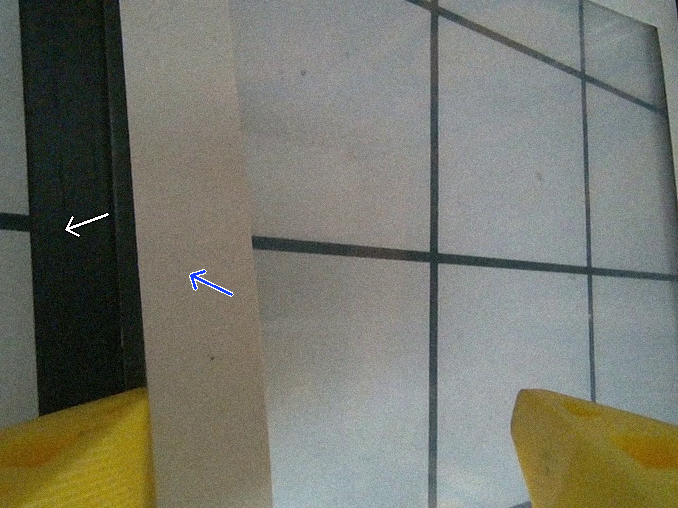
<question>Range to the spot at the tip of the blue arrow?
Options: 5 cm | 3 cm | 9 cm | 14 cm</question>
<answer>9 cm</answer>
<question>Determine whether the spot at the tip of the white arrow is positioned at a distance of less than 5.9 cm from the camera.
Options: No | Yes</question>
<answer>No</answer>
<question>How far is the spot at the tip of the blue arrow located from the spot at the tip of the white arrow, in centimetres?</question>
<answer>4 cm</answer>
